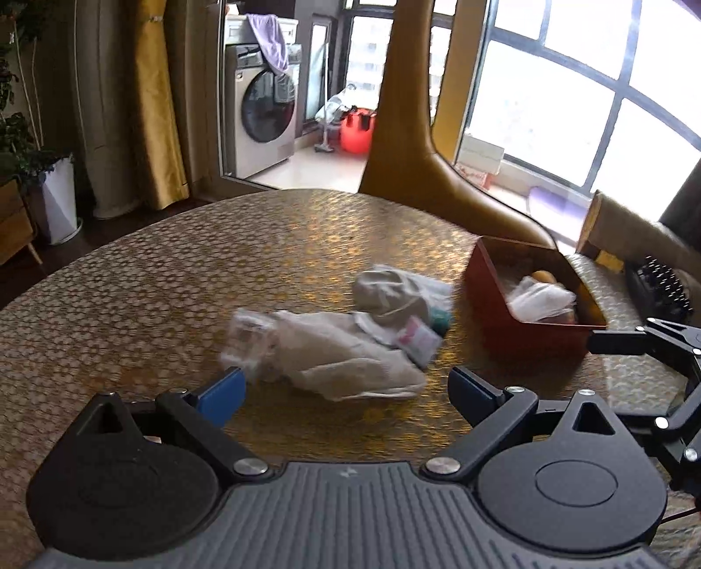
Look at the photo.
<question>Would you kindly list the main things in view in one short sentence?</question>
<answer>A patterned table holds crumpled pale items, a small packet and a reddish-brown box, with chairs, a washing machine, a potted plant, a yellow curtain and large windows around it.</answer>
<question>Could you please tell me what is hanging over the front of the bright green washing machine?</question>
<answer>The machine is silver-grey, not green; a purple cloth hangs over it.</answer>
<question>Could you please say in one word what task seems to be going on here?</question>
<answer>Tidying</answer>
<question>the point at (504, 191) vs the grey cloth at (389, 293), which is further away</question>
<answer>The point at (504, 191).</answer>
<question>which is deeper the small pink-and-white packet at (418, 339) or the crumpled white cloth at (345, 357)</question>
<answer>The small pink-and-white packet.</answer>
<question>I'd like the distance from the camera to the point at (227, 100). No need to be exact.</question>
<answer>1403 mm.</answer>
